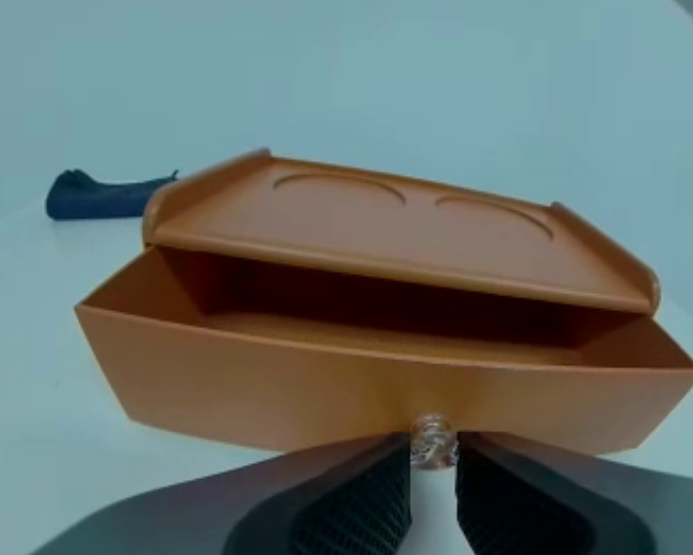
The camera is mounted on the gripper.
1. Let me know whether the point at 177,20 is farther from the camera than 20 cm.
Yes.
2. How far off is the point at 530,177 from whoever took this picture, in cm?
50.1
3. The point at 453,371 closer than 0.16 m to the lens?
Yes.
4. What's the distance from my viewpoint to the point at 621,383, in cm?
9.1
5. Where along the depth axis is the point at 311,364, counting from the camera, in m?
0.106
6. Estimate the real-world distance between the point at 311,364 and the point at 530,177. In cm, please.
56.2
